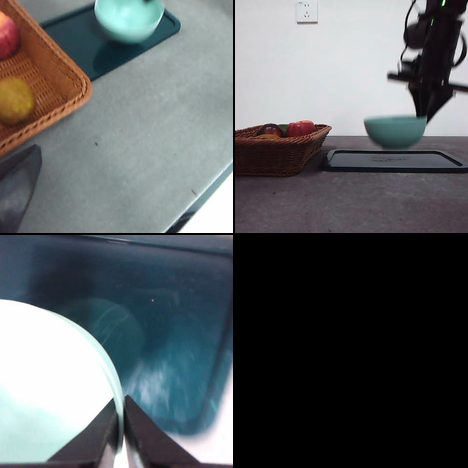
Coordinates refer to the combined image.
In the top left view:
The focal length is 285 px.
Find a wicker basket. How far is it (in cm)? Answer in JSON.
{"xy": [61, 60], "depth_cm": 43.3}
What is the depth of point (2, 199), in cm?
9.5
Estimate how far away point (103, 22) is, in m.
0.502
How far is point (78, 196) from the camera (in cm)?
38.4
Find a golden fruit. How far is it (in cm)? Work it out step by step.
Location: (13, 99)
Edges: (4, 78), (19, 122)
Apparent size = sqrt((19 - 4)^2 + (122 - 78)^2) = 46 px
Actual size: about 6.7 cm
Depth = focal length * actual size / apparent size = 285 * 6.7 / 46 = 41.5 cm
